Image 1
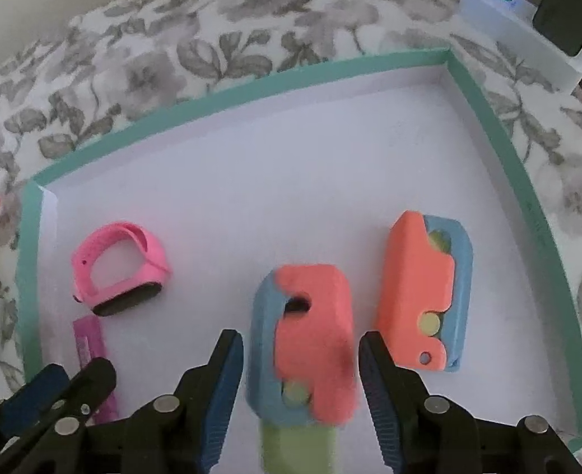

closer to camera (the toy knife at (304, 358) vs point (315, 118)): The toy knife at (304, 358)
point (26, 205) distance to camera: 0.183 meters
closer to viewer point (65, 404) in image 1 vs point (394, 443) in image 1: Point (394, 443) in image 1
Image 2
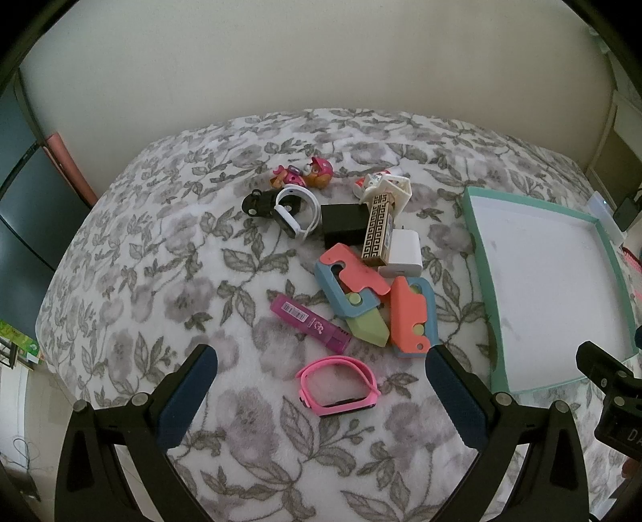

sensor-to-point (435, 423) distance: 0.161 meters
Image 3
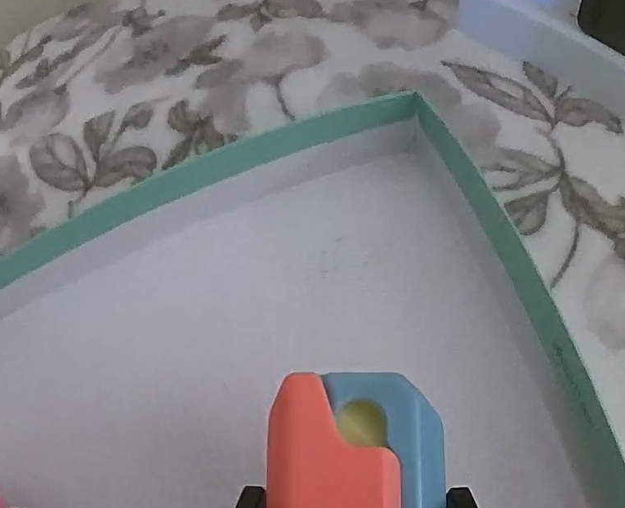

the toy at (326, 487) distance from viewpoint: 0.098 meters
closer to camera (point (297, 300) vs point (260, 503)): Point (260, 503)
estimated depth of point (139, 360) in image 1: 0.169 meters
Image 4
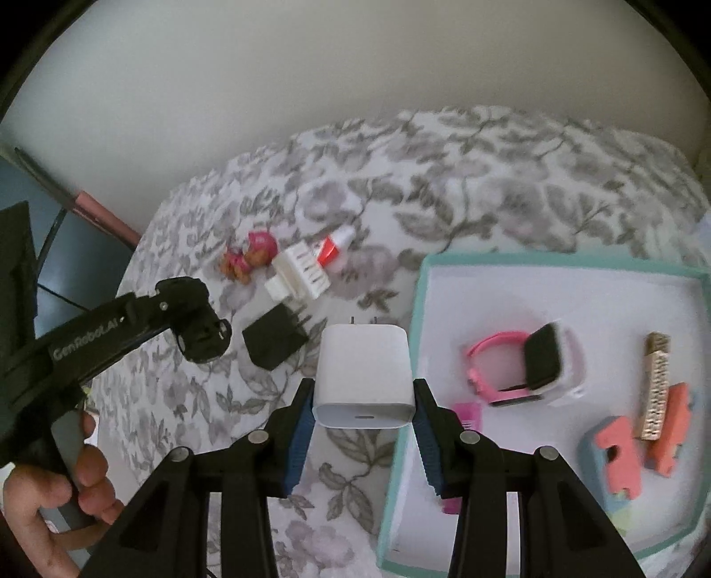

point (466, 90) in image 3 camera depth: 0.215 meters
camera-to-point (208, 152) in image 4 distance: 0.526 meters
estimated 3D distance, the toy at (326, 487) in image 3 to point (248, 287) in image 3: 0.092 meters
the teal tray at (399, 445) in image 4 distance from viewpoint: 0.158 meters
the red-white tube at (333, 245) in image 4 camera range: 0.258 meters
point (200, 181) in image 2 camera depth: 0.380 meters
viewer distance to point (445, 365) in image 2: 0.088 meters
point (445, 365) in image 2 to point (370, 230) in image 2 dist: 0.159 meters
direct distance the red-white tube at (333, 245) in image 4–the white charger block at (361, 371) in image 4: 0.175 meters
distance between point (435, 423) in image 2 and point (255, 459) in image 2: 0.155 meters
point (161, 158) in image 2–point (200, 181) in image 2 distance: 0.260 meters
